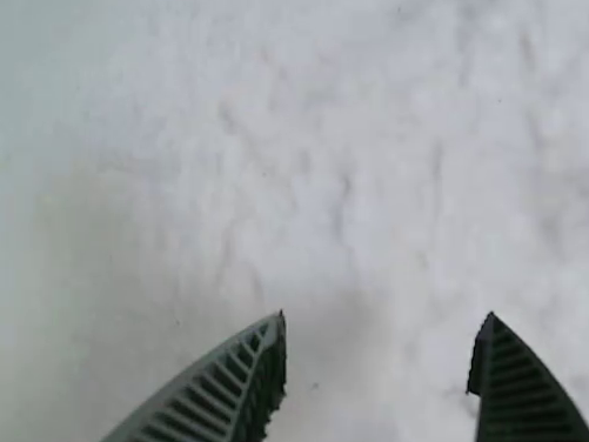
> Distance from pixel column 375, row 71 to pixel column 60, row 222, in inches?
5.2 in
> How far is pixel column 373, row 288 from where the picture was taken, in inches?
6.8 in
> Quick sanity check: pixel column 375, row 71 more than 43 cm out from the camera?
nope
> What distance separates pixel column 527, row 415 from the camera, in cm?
8.7 cm
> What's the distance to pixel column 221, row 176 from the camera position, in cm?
19.7 cm
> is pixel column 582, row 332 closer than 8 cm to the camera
nope
